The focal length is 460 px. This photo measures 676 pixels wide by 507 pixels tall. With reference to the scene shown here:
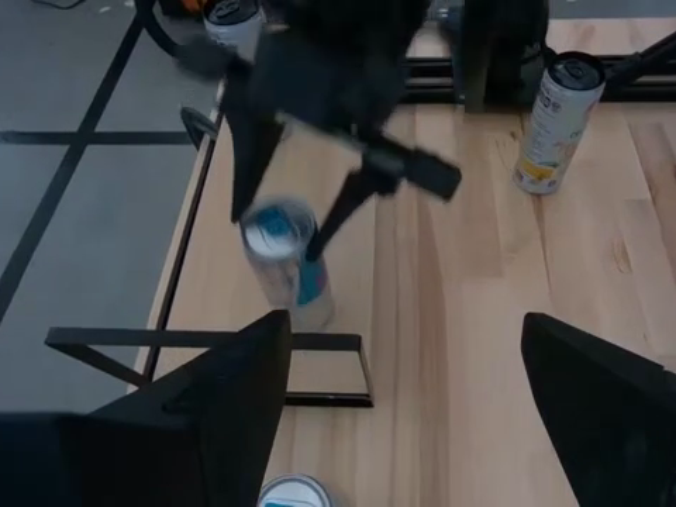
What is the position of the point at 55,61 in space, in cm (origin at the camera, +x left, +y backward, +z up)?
(129.7, -221.6, 88.8)

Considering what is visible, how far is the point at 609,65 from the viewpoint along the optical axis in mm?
593

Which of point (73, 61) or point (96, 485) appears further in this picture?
point (73, 61)

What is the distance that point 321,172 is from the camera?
0.525 m

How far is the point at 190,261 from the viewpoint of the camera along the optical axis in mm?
476

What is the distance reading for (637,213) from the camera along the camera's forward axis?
1.642ft

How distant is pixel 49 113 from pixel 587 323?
2.253 m

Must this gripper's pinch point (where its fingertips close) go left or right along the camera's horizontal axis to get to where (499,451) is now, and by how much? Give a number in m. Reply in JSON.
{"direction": "right", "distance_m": 0.124}

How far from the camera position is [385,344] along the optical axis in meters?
0.457

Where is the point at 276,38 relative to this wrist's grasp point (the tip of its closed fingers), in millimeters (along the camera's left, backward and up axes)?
(47, -100, 117)

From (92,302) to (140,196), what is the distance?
1.380 ft

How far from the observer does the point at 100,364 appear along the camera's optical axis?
359mm

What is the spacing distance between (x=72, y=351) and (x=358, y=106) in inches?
10.34

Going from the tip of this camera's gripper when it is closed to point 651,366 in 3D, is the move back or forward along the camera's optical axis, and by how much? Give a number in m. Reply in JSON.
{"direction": "back", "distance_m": 0.036}

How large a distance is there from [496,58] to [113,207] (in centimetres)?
152.0

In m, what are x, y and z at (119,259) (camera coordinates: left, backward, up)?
(0.725, -1.583, -0.022)

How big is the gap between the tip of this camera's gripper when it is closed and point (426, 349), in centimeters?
35.6

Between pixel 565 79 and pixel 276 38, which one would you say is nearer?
pixel 276 38

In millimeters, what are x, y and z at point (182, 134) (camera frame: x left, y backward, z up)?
(608, -1857, 469)

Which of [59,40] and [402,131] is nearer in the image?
[402,131]

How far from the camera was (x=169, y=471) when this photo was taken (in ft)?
0.178

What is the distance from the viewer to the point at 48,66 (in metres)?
2.195

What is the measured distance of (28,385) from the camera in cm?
139.4

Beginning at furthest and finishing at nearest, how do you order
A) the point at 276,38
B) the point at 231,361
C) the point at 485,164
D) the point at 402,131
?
the point at 402,131 > the point at 485,164 > the point at 276,38 > the point at 231,361

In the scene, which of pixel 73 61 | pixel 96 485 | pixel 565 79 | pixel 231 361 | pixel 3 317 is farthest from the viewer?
pixel 73 61

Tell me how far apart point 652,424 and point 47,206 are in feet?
6.626

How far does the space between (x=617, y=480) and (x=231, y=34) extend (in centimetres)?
46.3
